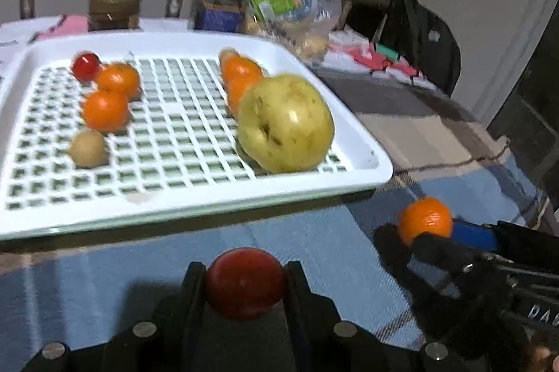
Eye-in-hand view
1. How far should the red round fruit at [246, 279] move left/right, up/down and forward/back, in the camera's frame, to reach where the white basket at [176, 164] is?
4.8 cm left; 5.0 cm up; 10.8 cm forward
2. As the image shows it, is the yellow-green fruit at [285, 123] left or right of the white basket at [176, 164]?
Right
3. With the gripper camera view in mind, would the yellow-green fruit at [285, 123] be wider than 10 cm? True or false?
False
